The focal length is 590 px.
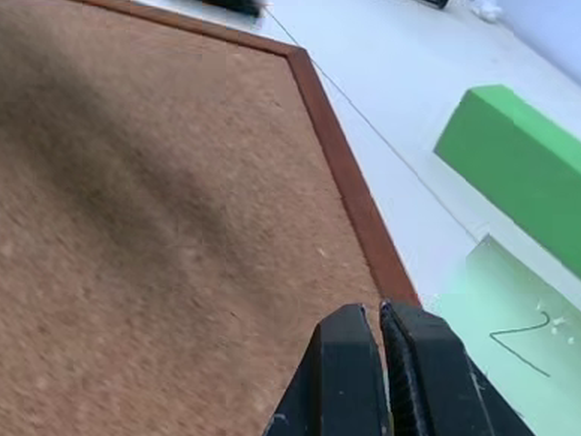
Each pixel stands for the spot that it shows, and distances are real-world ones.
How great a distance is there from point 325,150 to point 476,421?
0.26m

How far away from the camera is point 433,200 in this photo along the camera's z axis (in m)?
0.34

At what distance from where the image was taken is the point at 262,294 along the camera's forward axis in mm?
216

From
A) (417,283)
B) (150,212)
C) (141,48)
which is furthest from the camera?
(141,48)

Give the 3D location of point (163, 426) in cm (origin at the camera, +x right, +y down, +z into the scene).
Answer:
(-3.5, 5.8, 16.2)

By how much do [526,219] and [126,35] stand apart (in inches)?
10.08

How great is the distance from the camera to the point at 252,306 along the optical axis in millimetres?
210

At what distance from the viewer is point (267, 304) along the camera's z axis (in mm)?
213

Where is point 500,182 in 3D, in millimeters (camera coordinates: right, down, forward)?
(130, -22, 363)

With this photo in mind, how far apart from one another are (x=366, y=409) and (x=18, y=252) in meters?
0.16

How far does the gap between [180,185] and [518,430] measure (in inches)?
7.90

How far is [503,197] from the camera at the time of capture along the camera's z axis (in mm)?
364

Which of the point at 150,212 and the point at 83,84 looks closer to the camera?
the point at 150,212

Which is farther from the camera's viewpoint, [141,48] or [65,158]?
[141,48]

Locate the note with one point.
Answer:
(547, 369)

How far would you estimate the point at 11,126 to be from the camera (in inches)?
9.43

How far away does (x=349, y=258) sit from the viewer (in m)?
0.25

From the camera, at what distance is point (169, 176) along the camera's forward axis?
0.25 meters
